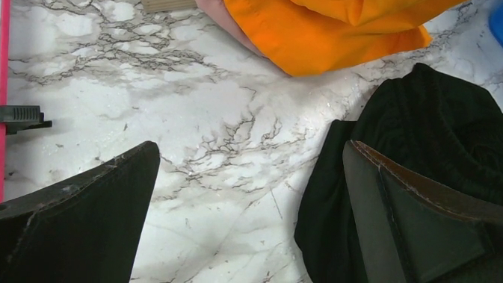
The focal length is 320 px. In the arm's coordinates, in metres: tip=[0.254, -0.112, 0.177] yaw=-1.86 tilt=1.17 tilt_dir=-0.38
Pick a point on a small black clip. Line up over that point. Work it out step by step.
Small black clip: pixel (22, 118)
Going straight down, the gripper lands at: (221, 176)
Error right in the image: about -0.153 m
Error up in the image: about 0.036 m
Image right, in the arm's axes = (cos(yaw), sin(yaw)) = (cos(-1.86), sin(-1.86)) = (-0.285, -0.958)
Image up, in the arm's axes = (-sin(yaw), cos(yaw)) = (0.958, -0.285)
Move = error right * image right + error up * image up = -0.153 * (-0.285, -0.958) + 0.036 * (0.958, -0.285) = (0.078, 0.136) m
Target = tip + move = (0.254, -0.112) + (0.078, 0.136) = (0.332, 0.024) m
Distance to move = sqrt(0.078^2 + 0.136^2) = 0.157 m
Lined up to begin with (within 0.02 m)? 0.157 >= 0.02, so no
